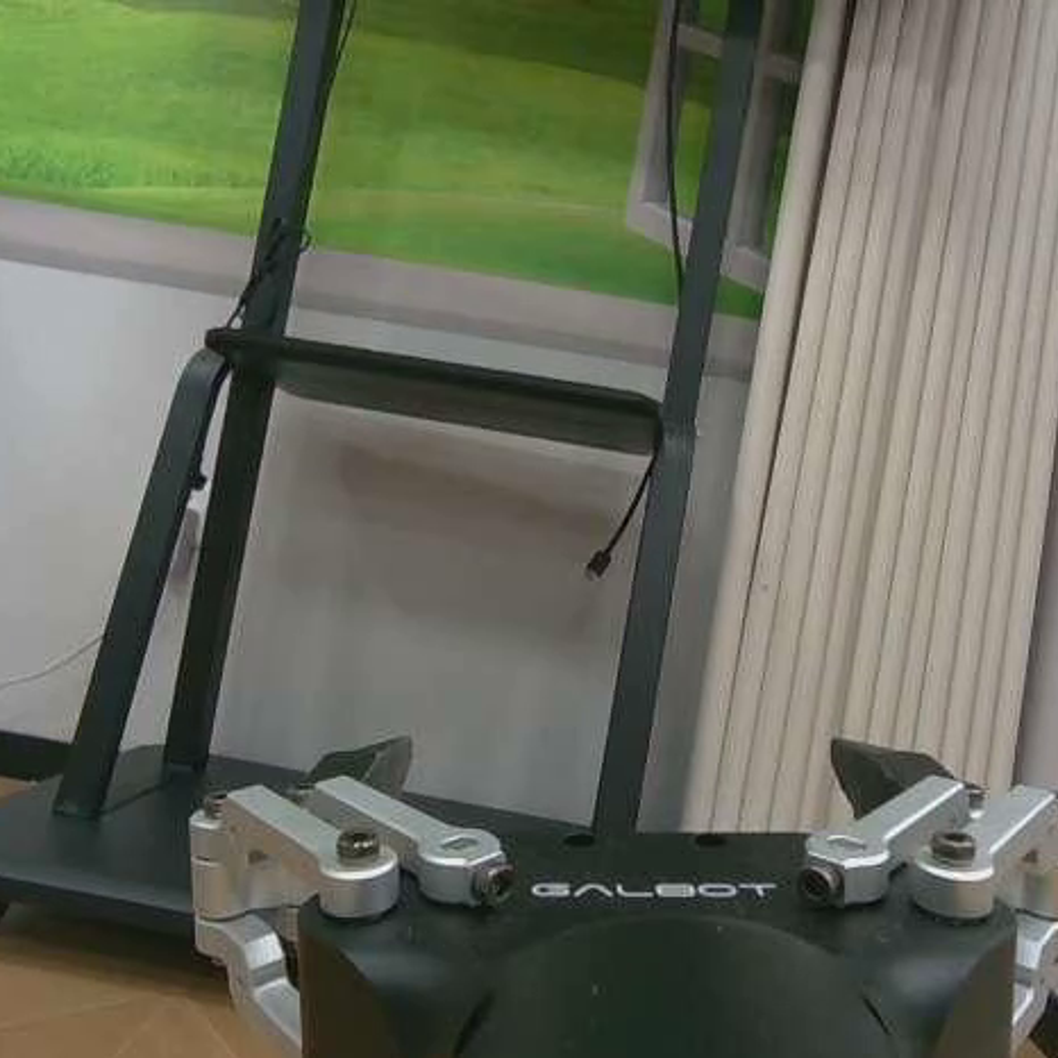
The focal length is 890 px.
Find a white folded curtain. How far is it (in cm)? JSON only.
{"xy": [888, 387], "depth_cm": 105.5}
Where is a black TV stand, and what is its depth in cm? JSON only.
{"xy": [225, 548], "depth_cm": 107.3}
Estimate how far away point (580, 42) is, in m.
1.198
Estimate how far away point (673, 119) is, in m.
1.185
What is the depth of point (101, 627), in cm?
119.9
